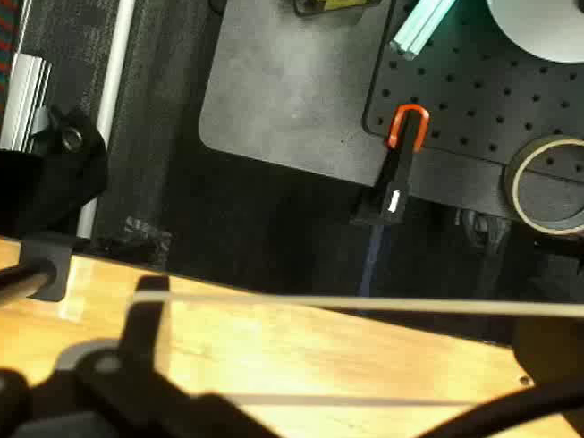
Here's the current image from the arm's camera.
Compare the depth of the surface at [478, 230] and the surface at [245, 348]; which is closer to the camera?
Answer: the surface at [245, 348]
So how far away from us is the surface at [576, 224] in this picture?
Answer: 58.5 centimetres
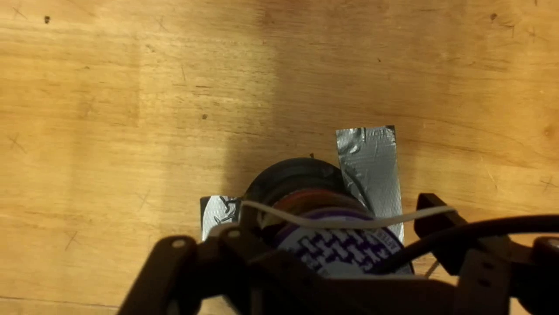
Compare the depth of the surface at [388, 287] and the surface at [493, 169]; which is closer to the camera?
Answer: the surface at [388, 287]
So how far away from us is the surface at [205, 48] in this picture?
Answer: 26.1 centimetres
